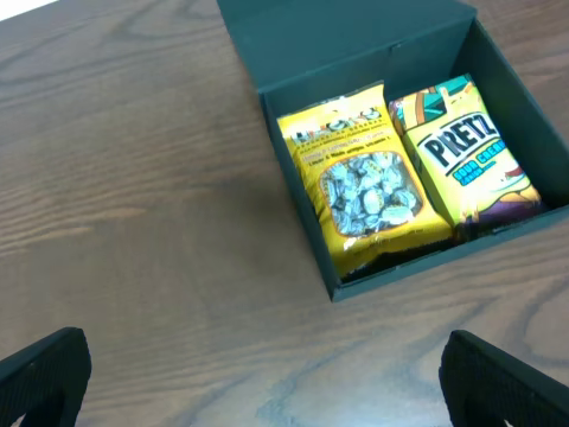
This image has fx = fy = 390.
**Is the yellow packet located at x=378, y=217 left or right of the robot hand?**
right

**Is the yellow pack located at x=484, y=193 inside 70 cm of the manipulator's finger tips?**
yes

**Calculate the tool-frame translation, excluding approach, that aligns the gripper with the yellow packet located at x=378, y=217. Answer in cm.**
10.2 cm right / 7.8 cm down

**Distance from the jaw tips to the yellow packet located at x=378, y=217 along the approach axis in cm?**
22.9 cm

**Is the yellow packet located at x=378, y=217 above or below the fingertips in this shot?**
above

